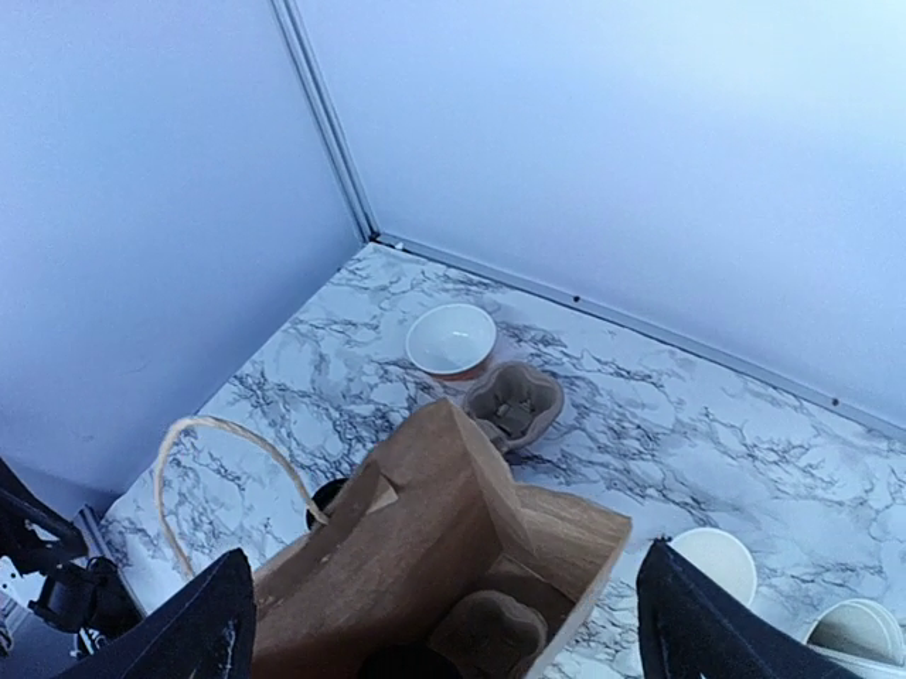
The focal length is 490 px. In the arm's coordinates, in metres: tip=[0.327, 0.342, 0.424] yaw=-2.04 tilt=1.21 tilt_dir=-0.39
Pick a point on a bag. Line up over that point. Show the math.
Bag: at (432, 524)
Where the gripper would land: (532, 672)
Offset right in the image ≈ -0.052 m
Offset up in the image ≈ 0.096 m
Image right, in the arm's axes = (cos(yaw), sin(yaw)) = (cos(-2.04), sin(-2.04)) = (-0.452, -0.892)
Image up, in the arm's axes = (-sin(yaw), cos(yaw)) = (0.892, -0.452)
Move = offset right * image right + offset up * image up = -0.052 * (-0.452, -0.892) + 0.096 * (0.892, -0.452) = (0.109, 0.003) m
New position = tip + move = (0.327, 0.342) + (0.109, 0.003) = (0.436, 0.345) m
Distance to move = sqrt(0.109^2 + 0.003^2) = 0.109 m
Already lined up (within 0.02 m)? 0.109 >= 0.02, so no
